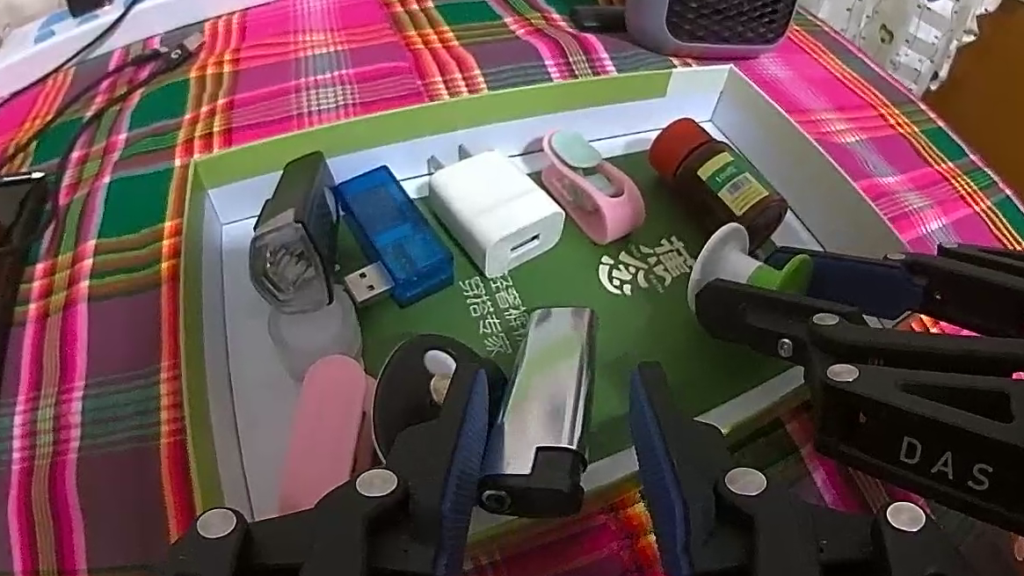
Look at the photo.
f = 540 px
What's the biggest dimension of the brown jar at [703, 171] in inches?
approximately 2.3 inches
What's the depth of the brown jar at [703, 171] in this frame in inches?
approximately 7.8 inches
